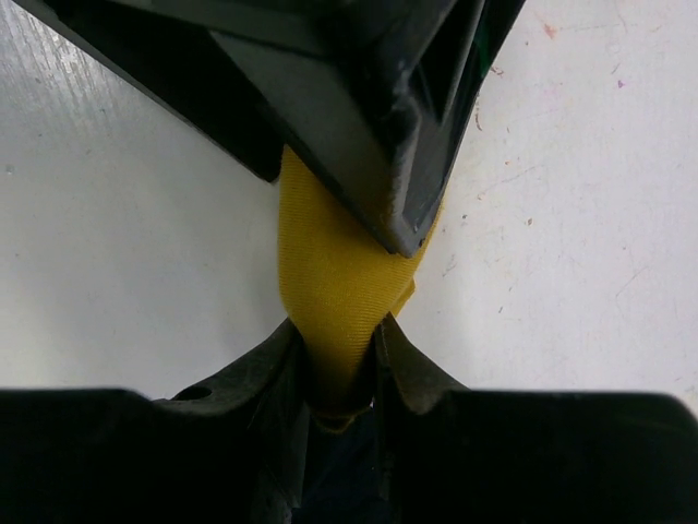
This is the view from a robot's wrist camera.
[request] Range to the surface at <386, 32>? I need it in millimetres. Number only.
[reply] 38
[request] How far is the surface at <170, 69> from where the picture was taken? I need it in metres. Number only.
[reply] 0.101
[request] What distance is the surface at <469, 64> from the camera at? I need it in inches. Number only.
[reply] 3.3
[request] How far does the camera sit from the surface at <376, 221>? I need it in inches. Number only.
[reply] 3.5
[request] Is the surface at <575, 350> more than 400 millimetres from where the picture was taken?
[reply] Nope
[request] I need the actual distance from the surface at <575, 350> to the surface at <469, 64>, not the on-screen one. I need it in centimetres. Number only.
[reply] 17.2
